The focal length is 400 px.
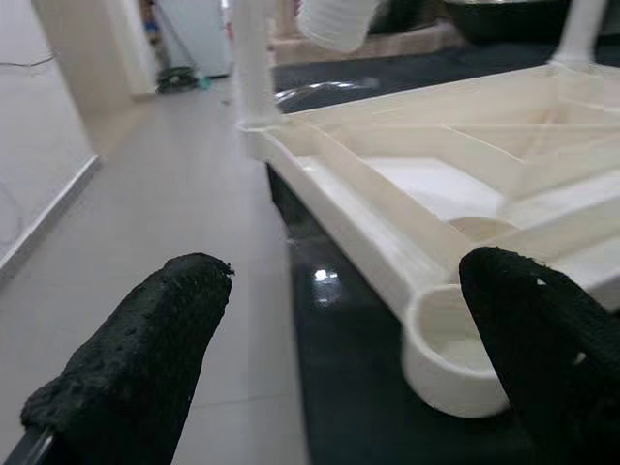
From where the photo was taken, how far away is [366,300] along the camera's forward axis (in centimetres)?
22.3

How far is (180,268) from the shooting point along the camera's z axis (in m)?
0.09

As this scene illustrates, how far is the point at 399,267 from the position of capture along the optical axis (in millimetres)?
211

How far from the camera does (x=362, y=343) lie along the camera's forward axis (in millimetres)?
199

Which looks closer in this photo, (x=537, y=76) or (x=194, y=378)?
(x=194, y=378)

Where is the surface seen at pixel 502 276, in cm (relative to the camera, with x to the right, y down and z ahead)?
(4.0, 0.9, 8.3)

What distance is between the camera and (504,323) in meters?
0.08

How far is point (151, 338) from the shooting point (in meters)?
0.07

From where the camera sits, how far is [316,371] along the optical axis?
0.621ft

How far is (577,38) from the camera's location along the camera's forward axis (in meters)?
0.53

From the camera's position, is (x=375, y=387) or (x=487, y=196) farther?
(x=487, y=196)

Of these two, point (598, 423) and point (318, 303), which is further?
point (318, 303)

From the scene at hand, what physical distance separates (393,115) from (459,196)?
152 mm

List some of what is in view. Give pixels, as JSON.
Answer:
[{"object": "empty socket", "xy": [451, 354]}]

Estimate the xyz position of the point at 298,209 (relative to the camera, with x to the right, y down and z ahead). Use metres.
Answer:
(-0.010, -0.017, 0.304)

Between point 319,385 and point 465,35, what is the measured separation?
978 millimetres
